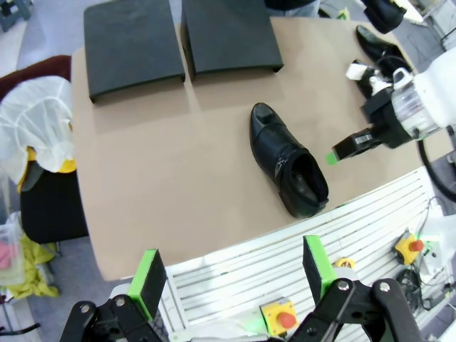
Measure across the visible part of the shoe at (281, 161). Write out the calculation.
Real size ≈ 9.3 cm
Endpoints: (265, 172), (303, 147)
Size in the image = sqrt((303 - 265)^2 + (172 - 147)^2) = 45 px
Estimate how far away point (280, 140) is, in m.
0.51
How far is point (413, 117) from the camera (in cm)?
29.8
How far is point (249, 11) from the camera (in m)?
0.56
